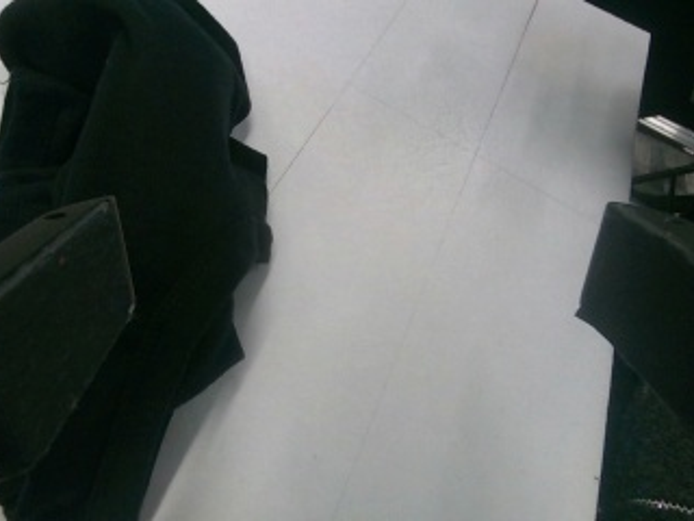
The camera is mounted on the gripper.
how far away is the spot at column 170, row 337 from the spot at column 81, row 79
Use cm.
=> 12.5 cm
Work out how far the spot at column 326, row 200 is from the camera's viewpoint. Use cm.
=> 25.0 cm
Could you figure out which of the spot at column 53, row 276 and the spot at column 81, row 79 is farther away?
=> The spot at column 81, row 79
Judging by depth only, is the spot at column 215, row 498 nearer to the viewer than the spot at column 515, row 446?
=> Yes
